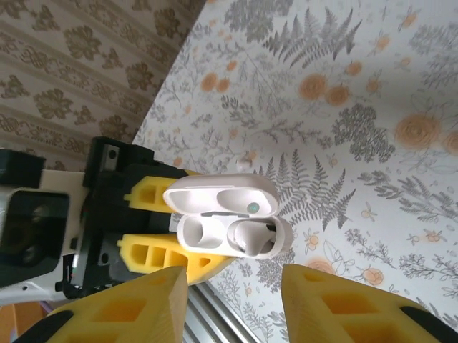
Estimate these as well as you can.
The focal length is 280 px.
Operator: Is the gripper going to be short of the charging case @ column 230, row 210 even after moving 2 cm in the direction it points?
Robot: yes
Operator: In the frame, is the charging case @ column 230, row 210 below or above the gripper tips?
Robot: above
